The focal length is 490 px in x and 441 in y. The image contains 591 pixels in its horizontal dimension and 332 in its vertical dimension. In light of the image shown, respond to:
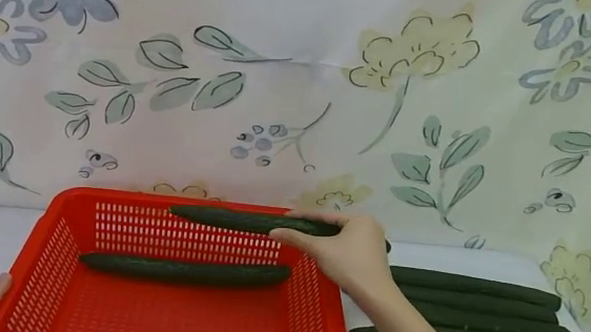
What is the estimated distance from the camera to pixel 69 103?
0.552 meters

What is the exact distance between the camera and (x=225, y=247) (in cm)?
66.6

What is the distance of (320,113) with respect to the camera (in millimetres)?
595

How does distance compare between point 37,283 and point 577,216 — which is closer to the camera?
point 37,283

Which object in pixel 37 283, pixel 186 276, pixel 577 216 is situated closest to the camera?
pixel 37 283

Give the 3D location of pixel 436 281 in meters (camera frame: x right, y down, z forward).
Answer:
(0.178, 0.166, 0.680)

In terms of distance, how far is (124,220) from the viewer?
62.8 cm

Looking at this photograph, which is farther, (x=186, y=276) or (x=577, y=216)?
(x=577, y=216)

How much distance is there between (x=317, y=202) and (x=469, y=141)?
0.212 m

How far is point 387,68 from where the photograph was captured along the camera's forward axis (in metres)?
0.561

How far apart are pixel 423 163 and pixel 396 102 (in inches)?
4.73

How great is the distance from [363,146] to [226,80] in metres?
0.201

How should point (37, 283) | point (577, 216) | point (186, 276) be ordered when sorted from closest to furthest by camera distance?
point (37, 283)
point (186, 276)
point (577, 216)

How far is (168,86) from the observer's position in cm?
55.2

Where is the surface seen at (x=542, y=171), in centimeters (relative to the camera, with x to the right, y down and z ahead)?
(31.9, 0.7, 70.8)

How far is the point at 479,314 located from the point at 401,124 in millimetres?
284

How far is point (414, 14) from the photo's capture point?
0.522 metres

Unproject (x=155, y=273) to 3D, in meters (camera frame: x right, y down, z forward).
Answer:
(-0.180, 0.154, 0.616)

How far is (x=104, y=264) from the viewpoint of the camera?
0.607m

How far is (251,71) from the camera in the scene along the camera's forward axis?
0.555 meters

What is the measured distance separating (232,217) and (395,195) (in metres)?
0.268

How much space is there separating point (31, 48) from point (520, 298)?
699 mm
